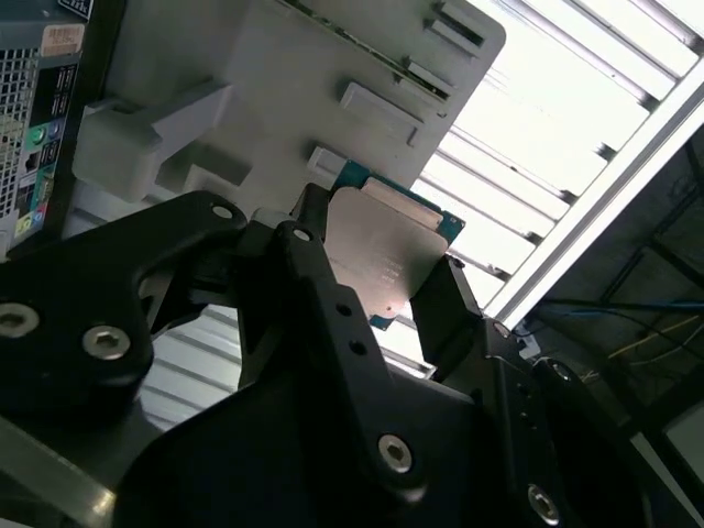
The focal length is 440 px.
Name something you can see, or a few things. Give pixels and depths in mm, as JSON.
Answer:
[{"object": "cpu", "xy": [387, 256], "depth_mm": 145}]

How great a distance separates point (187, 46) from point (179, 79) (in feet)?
0.071

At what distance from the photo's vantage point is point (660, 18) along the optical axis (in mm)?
271

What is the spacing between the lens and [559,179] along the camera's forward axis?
323mm

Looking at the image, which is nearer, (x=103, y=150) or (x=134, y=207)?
(x=103, y=150)

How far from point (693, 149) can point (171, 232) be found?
1363mm

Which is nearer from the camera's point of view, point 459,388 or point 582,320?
point 459,388

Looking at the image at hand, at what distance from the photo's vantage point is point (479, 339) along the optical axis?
0.376 ft

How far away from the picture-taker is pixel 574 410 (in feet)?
0.327

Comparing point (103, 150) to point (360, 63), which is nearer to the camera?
point (103, 150)

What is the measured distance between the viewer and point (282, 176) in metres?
0.317

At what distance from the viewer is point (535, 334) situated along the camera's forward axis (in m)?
1.376

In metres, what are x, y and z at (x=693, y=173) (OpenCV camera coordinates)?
(0.872, -0.225, 1.094)

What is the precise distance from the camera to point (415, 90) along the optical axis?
0.265m

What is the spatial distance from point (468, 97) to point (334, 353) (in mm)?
261

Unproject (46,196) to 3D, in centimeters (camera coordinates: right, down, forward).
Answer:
(-21.7, -4.7, 30.8)

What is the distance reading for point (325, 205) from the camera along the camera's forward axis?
5.24 inches

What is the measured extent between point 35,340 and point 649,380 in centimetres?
183.2
